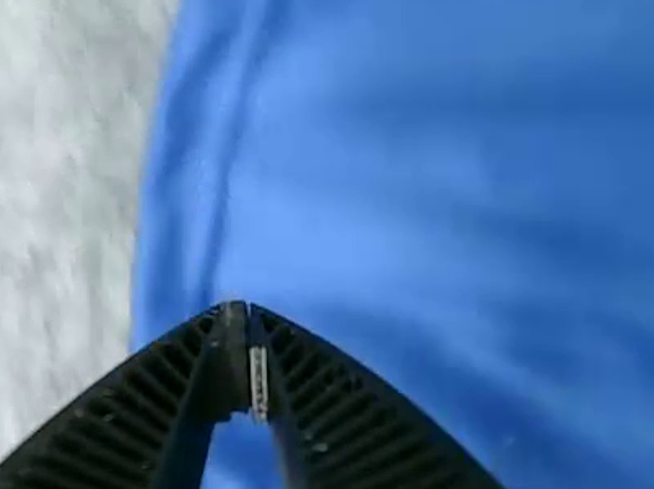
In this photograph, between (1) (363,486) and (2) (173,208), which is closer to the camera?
(1) (363,486)

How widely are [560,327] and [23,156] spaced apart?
0.137 m

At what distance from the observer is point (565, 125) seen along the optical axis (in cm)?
16.8

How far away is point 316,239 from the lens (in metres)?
0.178

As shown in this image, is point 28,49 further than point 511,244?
No

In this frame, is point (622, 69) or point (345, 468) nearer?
point (345, 468)

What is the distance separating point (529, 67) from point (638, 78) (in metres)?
0.024

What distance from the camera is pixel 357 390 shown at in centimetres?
10.2

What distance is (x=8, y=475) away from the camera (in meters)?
0.087

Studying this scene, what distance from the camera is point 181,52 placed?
0.155 metres

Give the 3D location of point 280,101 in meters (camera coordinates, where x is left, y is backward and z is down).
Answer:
(0.010, -0.161, -0.032)

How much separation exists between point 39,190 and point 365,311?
0.275 feet

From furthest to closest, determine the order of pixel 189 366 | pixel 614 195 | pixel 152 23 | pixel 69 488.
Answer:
1. pixel 614 195
2. pixel 152 23
3. pixel 189 366
4. pixel 69 488

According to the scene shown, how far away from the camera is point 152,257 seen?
0.580 ft

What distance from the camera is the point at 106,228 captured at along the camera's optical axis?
172 mm

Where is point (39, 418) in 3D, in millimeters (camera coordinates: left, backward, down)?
(77, -197, 47)

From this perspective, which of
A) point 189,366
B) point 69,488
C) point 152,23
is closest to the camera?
point 69,488

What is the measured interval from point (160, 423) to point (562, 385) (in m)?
0.133

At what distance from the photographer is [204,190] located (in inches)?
6.67

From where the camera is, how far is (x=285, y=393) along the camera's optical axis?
0.337ft

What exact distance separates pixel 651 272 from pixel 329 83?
0.092m

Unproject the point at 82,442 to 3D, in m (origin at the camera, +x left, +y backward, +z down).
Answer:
(0.030, -0.091, 0.024)

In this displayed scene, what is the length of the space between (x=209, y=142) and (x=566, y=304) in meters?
0.097
